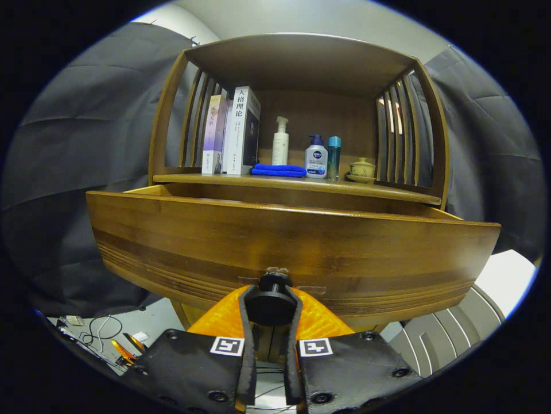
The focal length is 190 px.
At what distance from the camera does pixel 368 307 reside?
0.505 ft

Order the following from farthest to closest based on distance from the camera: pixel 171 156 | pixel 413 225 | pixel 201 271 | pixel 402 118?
pixel 171 156 → pixel 402 118 → pixel 201 271 → pixel 413 225

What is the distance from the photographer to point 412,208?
0.913ft

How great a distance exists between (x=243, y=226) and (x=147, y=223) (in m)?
0.11

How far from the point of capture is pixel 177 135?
805mm

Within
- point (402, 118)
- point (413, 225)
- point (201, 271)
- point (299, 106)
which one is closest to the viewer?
point (413, 225)

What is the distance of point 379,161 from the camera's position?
533 mm

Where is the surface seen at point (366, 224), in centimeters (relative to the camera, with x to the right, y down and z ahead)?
(7.4, 1.6, 14.0)

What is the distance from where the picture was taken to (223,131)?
0.43 m

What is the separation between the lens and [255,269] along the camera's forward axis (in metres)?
0.16

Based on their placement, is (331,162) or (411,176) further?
(331,162)

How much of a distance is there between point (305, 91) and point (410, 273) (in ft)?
2.30

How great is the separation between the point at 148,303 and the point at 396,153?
4.286ft

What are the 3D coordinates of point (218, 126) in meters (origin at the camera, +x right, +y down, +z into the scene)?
(-0.138, -0.229, 0.411)

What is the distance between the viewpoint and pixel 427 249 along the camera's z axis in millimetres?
138

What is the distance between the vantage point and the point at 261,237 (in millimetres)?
154

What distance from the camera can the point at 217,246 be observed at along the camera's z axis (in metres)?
0.16

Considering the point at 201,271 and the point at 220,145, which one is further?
the point at 220,145

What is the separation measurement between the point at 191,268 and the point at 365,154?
62.4cm

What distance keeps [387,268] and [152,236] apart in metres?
0.24

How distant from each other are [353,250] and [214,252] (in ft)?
0.41

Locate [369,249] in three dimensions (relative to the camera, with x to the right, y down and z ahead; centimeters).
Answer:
(8.1, 4.1, 14.4)

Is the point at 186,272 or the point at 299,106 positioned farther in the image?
the point at 299,106
